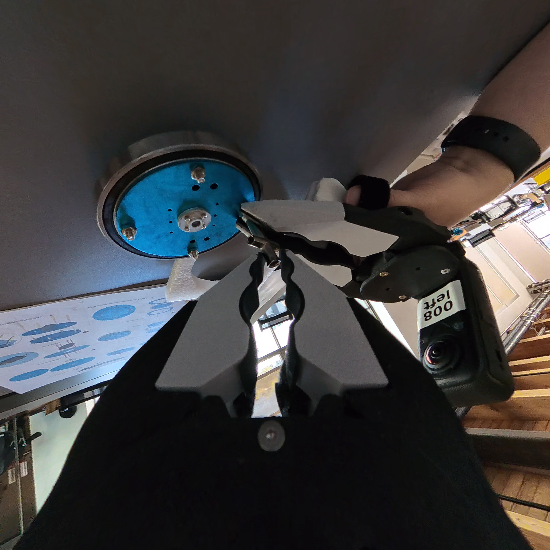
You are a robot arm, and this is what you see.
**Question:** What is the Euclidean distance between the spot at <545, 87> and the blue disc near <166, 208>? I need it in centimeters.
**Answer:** Roughly 27.2 centimeters

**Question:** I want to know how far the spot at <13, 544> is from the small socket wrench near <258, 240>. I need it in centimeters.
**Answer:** Roughly 696.4 centimeters

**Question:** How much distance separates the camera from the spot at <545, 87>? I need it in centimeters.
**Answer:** Roughly 16.4 centimeters

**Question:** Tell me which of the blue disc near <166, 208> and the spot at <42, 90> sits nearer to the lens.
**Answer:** The spot at <42, 90>

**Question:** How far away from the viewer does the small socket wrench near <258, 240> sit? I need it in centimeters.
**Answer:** Roughly 14.3 centimeters

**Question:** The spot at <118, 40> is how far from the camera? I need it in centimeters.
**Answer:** Roughly 8.2 centimeters

